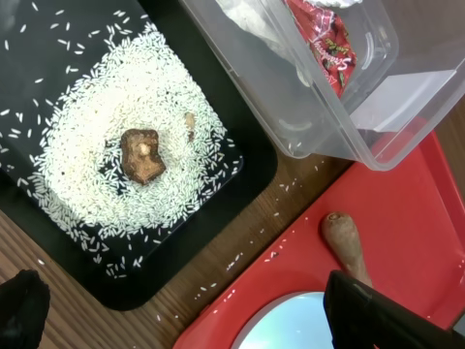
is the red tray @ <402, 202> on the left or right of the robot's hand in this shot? right
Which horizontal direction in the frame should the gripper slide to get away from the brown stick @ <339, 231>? left
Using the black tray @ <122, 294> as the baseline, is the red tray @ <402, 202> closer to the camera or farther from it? farther
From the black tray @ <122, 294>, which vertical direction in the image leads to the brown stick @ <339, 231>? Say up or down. up
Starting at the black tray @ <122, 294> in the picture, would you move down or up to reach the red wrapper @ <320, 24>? up
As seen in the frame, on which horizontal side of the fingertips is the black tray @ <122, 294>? left
